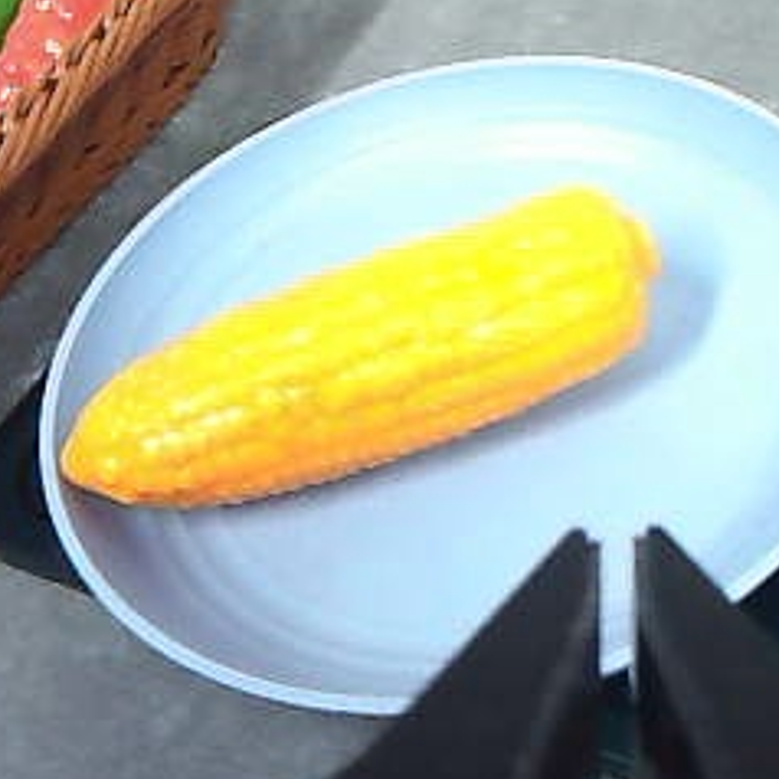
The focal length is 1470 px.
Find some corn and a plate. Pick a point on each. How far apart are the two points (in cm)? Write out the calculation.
Corn: at (456, 328), depth ≈ 31.8 cm
Plate: at (332, 597), depth ≈ 32.2 cm
Difference across the image ≈ 6.5 cm
Depth difference = 32.2 − 31.8 = 0.4 cm
Straight-line distance = √(difference across the image² + depth difference²) = √(6.5² + 0.4²) = 6.5 cm
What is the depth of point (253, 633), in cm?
31.3
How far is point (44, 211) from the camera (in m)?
0.411
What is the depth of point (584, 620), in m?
0.101
